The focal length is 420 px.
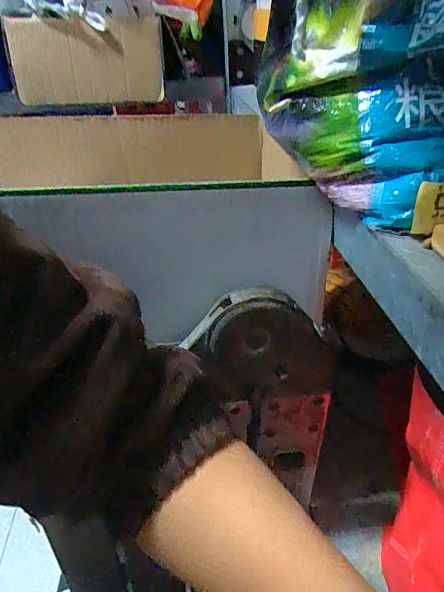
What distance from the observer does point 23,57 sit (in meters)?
0.651

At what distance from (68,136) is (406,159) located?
1.367ft

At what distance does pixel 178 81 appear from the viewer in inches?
31.54

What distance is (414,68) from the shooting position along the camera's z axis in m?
0.205

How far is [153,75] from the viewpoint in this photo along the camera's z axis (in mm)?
689

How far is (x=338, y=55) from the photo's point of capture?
0.240m

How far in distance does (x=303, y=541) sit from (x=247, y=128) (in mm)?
456

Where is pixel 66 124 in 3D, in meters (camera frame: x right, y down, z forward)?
(-0.186, -0.205, 0.508)

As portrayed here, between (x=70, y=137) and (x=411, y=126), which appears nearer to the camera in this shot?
(x=411, y=126)

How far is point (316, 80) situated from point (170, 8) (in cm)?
61.5

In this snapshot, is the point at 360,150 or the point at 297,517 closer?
the point at 297,517

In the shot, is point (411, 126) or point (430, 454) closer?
point (411, 126)

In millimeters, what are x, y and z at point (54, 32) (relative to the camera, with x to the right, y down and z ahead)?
(-258, -406, 655)

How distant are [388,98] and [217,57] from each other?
2.206ft

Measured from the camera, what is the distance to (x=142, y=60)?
2.223ft

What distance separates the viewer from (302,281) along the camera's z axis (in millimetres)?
349

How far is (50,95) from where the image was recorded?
0.675 metres

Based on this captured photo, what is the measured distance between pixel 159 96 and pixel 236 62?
0.182m

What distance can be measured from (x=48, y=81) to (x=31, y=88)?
29mm

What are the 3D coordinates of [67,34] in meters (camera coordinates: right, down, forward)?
(-0.241, -0.407, 0.661)

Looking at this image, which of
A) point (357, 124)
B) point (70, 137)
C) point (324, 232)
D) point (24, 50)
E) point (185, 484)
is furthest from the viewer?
point (24, 50)

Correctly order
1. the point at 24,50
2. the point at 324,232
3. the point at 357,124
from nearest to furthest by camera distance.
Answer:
the point at 357,124
the point at 324,232
the point at 24,50

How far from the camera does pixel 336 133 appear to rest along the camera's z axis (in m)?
0.258
